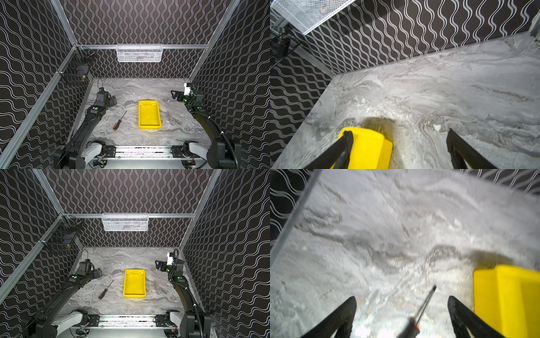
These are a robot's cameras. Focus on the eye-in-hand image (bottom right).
Q1. distance from fingertips to the shaft at [426, 303]?
A1. 18.4 cm

